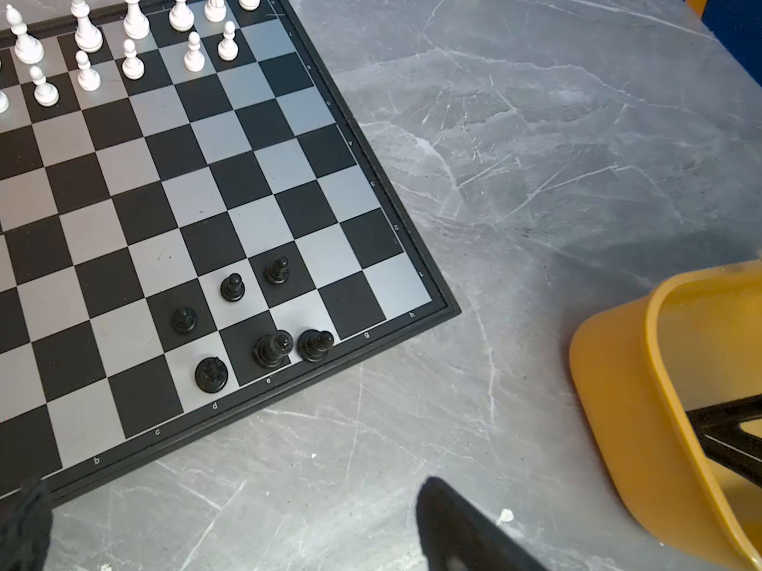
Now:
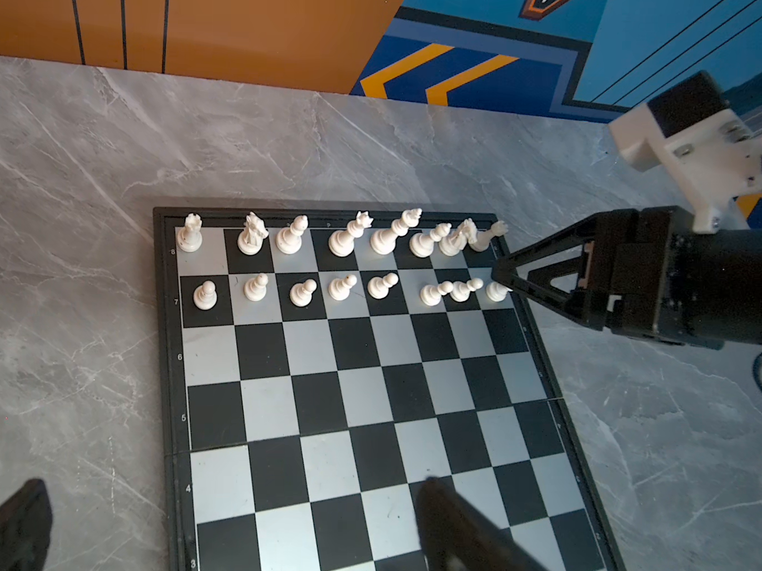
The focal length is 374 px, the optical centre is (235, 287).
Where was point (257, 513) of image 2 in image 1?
[19, 285]
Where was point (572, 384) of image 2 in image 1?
[385, 113]
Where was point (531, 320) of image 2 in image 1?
[316, 58]
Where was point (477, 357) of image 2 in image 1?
[253, 105]
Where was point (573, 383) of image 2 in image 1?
[386, 112]
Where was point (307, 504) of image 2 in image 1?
[72, 268]
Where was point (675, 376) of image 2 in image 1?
[507, 78]
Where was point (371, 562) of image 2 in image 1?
[142, 299]
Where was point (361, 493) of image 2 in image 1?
[128, 246]
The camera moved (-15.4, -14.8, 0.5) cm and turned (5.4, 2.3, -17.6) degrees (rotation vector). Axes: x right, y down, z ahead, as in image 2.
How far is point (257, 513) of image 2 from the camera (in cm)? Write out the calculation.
In image 1: (19, 285)
Lens distortion: small, but non-square pixels can throw off triangulation
Estimated depth: about 22.4 cm
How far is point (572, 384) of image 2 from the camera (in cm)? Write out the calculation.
In image 1: (385, 113)
Lens distortion: small, but non-square pixels can throw off triangulation
Estimated depth: about 33.5 cm
